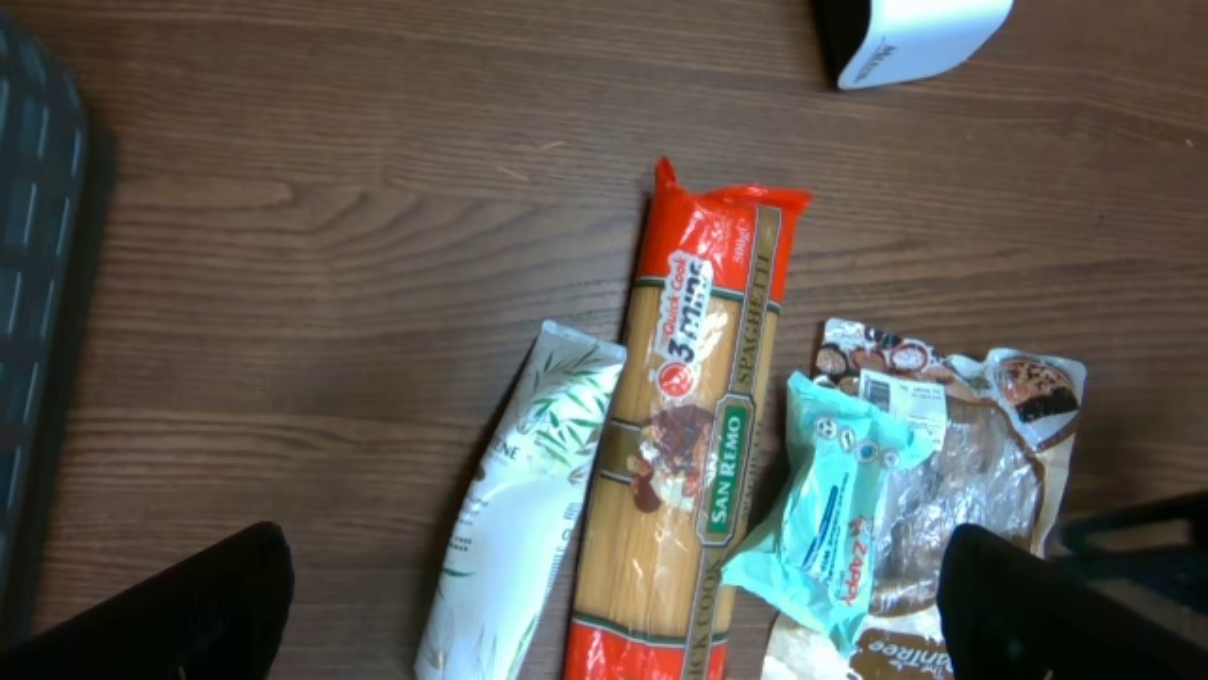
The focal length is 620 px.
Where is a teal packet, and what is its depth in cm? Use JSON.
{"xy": [803, 560], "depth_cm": 30.9}
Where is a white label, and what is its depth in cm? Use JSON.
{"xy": [912, 399], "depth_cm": 35.1}
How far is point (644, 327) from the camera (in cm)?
32.0
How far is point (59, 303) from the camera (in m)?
0.275
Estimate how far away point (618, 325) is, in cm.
35.0
